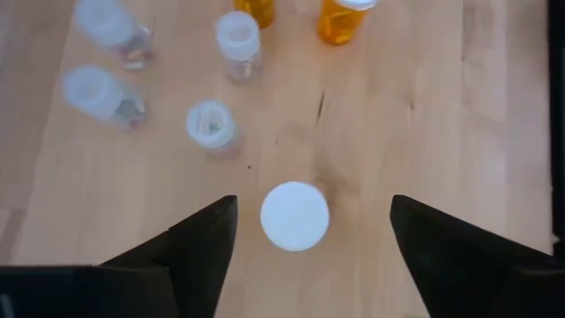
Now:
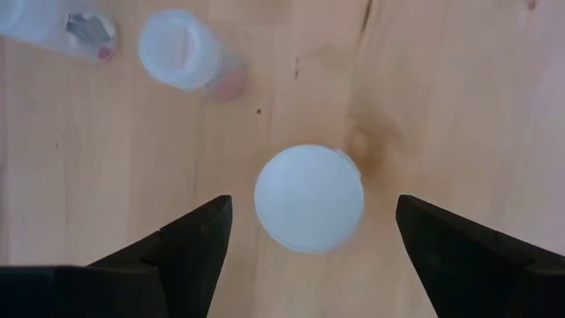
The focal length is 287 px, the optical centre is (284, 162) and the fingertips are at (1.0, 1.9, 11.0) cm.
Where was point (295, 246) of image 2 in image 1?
[285, 246]
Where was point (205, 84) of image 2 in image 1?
[222, 145]
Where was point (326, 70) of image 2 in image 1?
[296, 140]
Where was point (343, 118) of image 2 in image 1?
[308, 172]
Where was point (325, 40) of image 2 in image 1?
[295, 121]
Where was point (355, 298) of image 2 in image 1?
[320, 306]
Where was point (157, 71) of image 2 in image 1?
[197, 135]
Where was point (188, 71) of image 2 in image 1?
[215, 137]
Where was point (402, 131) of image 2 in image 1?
[347, 180]
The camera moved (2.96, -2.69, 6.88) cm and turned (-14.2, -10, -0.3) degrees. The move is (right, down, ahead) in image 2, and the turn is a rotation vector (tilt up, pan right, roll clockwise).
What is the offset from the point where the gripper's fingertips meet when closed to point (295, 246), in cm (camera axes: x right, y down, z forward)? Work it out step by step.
Same point in image 1: (285, 246)
Lens distortion: small
With the camera's turn undone = (285, 246) rotated by (14.2, 10, 0.3) degrees = (335, 173)
Parallax in y = 173 - 246 = -73 px
Pixels from centre = 173 - 162 = 11 px
Depth = (focal length * move down - pixels from centre * move ahead) / parallax = (287 * (-2.69) - 11 * 6.88) / (-73) = (-772.03 - 75.68) / (-73) = -847.71 / (-73) = 11.6 cm
Right of the camera = (x - centre x) * depth / focal length = (295 - 284) * 11.6 / 287 = 0.4 cm
Down from the camera = (y - centre y) * depth / focal length = (246 - 162) * 11.6 / 287 = 3.4 cm
Offset = (right, down, depth) - fingertips = (0.4, 3.4, 11.6) - (1.0, 1.9, 11.0) = (-0.6, 1.5, 0.6) cm
If I closed now, would that point be between the fingertips? maybe
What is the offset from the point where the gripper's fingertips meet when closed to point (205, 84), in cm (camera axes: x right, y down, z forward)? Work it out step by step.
Same point in image 1: (222, 145)
Lens distortion: small
With the camera's turn undone = (222, 145) rotated by (14.2, 10, 0.3) degrees = (272, 72)
Parallax in x = 272 - 205 = 67 px
Pixels from centre = 272 - 284 = -12 px
Depth = (focal length * move right - pixels from centre * move ahead) / parallax = (287 * 2.96 - (-12) * 6.88) / 67 = (849.52 - (-82.56)) / 67 = 932.08 / 67 = 13.9 cm
Right of the camera = (x - centre x) * depth / focal length = (205 - 284) * 13.9 / 287 = -3.8 cm
Down from the camera = (y - centre y) * depth / focal length = (84 - 162) * 13.9 / 287 = -3.8 cm
Offset = (right, down, depth) - fingertips = (-3.8, -3.8, 13.9) - (1.0, 1.9, 11.0) = (-4.8, -5.7, 2.9) cm
If I closed now, would that point be between the fingertips? no
